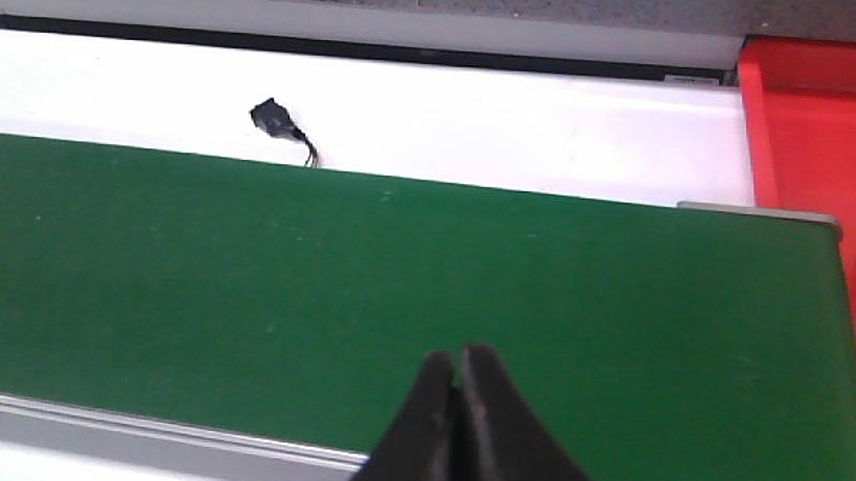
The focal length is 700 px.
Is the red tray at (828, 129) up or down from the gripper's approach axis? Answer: down
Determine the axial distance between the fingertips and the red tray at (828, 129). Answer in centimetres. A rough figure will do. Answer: 37 cm
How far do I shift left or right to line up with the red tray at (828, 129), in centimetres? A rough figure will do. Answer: 25 cm right
